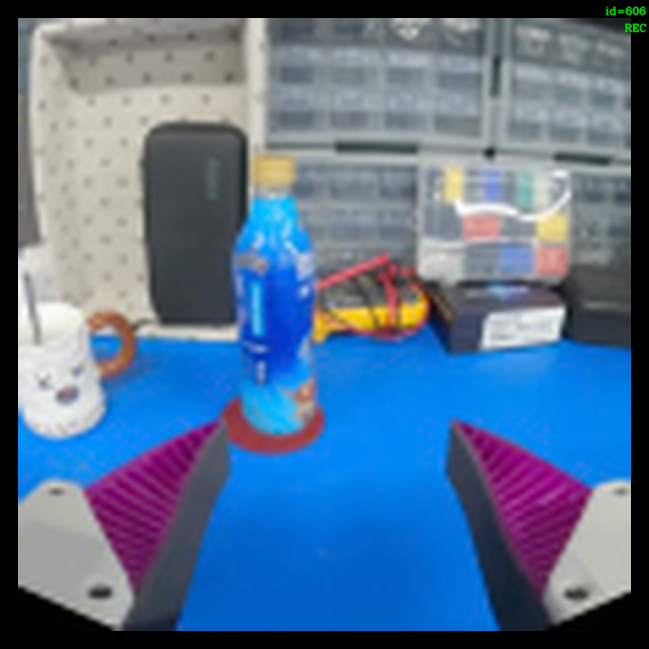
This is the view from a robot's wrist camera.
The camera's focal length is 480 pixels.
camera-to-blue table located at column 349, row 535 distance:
12.1 in
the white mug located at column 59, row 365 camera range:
13.0 in
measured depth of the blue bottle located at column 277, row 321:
13.5 in
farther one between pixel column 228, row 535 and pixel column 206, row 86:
Pixel column 206, row 86
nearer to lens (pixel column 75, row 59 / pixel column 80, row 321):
Pixel column 80, row 321
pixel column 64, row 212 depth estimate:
19.2 in
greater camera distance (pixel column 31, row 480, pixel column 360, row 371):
Pixel column 360, row 371
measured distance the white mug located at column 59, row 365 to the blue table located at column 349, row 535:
9.7 in
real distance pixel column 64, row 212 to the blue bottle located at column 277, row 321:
13.0 in
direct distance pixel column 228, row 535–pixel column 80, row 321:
8.0 in
